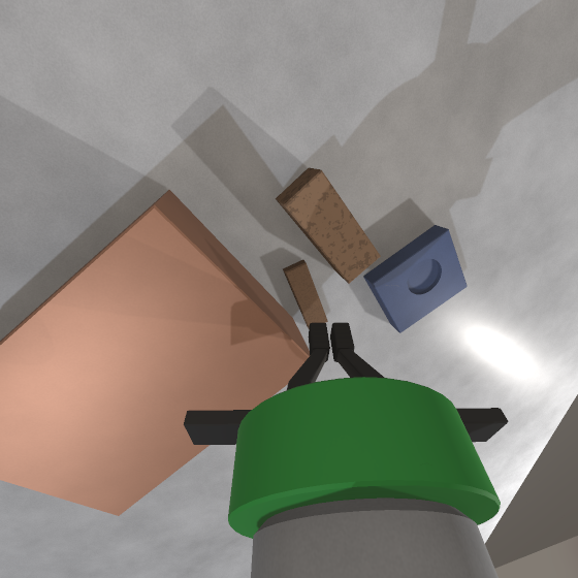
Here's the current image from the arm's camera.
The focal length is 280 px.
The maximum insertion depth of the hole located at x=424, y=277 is 0.3 centimeters.
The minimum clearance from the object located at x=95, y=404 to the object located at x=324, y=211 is 4.1 centimeters.
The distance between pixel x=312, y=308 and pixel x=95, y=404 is 13.0 centimeters.
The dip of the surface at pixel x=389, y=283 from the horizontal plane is 0°.
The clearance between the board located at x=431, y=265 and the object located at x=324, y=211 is 1.9 centimeters.
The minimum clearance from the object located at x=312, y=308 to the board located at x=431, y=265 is 3.6 centimeters.
